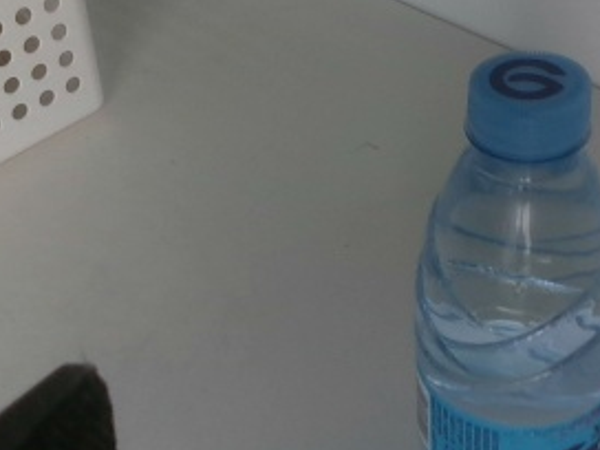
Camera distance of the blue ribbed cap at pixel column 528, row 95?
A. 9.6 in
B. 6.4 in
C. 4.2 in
A.
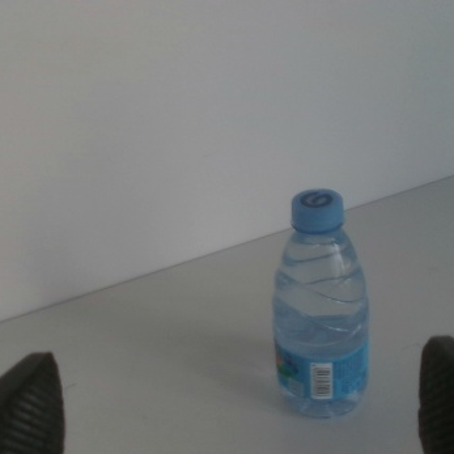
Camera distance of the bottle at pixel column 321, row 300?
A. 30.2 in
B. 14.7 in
B.
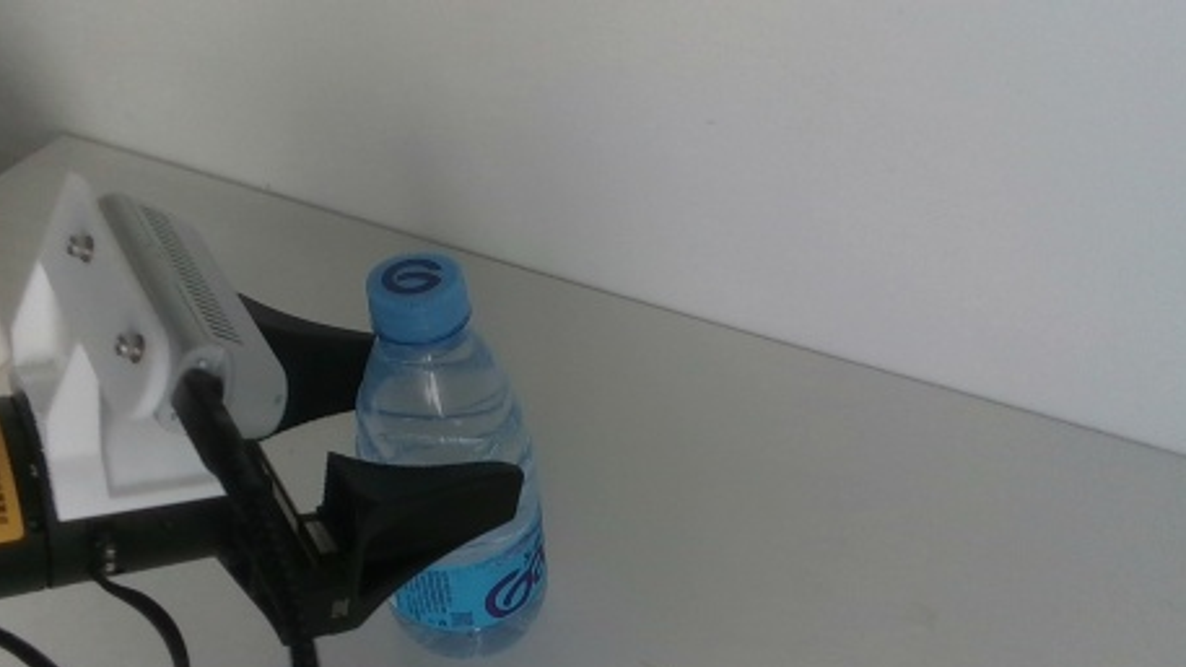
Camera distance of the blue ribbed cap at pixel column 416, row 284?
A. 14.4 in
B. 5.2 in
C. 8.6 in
A.
